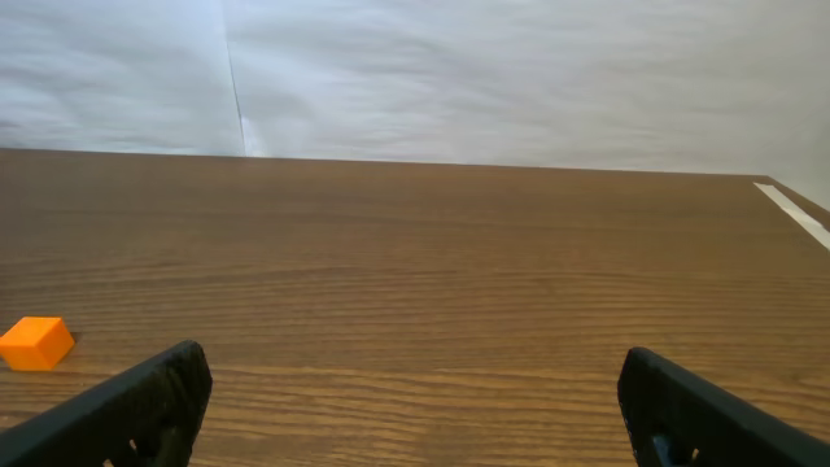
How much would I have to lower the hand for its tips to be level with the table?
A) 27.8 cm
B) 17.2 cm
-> B
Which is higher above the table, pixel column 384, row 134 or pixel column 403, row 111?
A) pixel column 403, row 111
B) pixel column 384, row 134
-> A
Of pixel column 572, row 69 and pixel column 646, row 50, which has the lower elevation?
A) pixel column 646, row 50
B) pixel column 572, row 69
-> B
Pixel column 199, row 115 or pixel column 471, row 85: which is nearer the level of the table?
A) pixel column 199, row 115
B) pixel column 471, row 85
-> A
